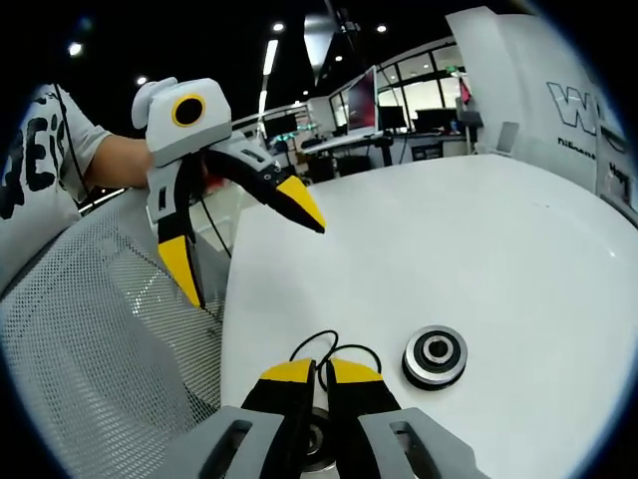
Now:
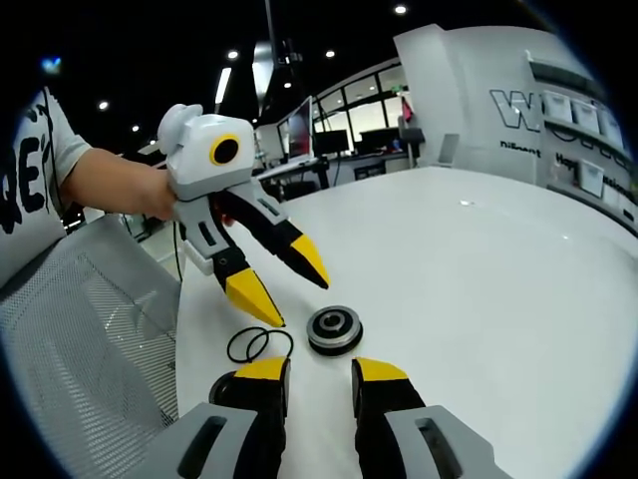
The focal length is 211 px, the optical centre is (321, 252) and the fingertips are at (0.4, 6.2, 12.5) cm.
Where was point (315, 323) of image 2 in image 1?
[417, 350]
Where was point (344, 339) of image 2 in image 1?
[451, 375]
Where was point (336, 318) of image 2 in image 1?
[443, 346]
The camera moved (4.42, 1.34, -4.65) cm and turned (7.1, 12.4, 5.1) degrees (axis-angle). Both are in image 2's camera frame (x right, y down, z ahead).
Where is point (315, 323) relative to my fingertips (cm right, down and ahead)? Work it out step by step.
Same point in image 1: (417, 350)
Lens distortion: too large to triangulate
Estimated depth ≈ 15.9 cm
Right of the camera ≈ -0.5 cm
Down from the camera ≈ 5.6 cm
From the fingertips = (right, down, depth) - fingertips = (-0.5, 5.6, 15.9) - (0.4, 6.2, 12.5) = (-0.9, -0.6, 3.4) cm
Between the fingers? no
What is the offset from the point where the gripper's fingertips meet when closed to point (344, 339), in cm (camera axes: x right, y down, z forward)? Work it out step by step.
Same point in image 1: (451, 375)
Lens distortion: too large to triangulate
Estimated depth ≈ 14.0 cm
Right of the camera ≈ 1.6 cm
Down from the camera ≈ 6.2 cm
From the fingertips = (right, down, depth) - fingertips = (1.6, 6.2, 14.0) - (0.4, 6.2, 12.5) = (1.2, 0.0, 1.5) cm
Between the fingers? maybe
